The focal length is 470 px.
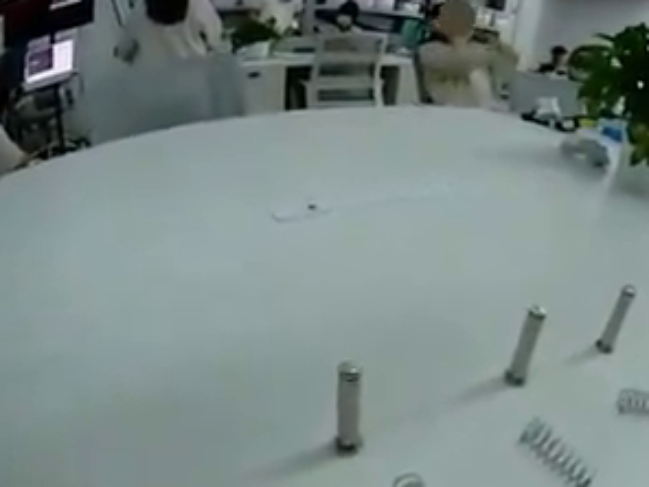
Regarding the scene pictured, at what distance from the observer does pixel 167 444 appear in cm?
24.4

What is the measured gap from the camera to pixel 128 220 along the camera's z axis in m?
0.54

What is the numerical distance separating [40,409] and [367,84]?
10.311 feet

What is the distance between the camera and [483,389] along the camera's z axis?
0.28 meters

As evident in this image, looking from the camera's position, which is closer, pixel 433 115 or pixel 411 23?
pixel 433 115

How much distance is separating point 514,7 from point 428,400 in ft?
23.32

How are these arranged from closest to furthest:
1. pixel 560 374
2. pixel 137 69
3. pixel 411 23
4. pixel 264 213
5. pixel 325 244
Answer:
pixel 560 374
pixel 325 244
pixel 264 213
pixel 137 69
pixel 411 23

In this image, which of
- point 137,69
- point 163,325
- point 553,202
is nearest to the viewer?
point 163,325

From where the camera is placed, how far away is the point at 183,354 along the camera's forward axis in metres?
0.32

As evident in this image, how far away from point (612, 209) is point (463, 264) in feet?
1.24

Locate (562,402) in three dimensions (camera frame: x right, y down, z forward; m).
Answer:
(0.158, 0.102, 0.265)

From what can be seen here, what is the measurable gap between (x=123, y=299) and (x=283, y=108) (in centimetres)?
290.0

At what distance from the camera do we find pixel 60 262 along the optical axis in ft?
1.51

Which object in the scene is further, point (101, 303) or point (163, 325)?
point (101, 303)

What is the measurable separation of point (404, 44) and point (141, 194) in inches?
151.40

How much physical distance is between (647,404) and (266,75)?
9.673 feet

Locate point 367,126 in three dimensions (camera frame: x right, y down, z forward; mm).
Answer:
(81, -256, 984)

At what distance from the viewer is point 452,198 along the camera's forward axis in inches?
23.54

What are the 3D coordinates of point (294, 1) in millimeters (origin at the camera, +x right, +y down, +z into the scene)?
(-426, -2432, 4192)

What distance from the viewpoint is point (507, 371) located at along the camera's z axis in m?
0.29

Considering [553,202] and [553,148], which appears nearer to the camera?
[553,202]

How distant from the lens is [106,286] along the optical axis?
40.7cm

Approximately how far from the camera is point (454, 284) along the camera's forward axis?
40.0 cm
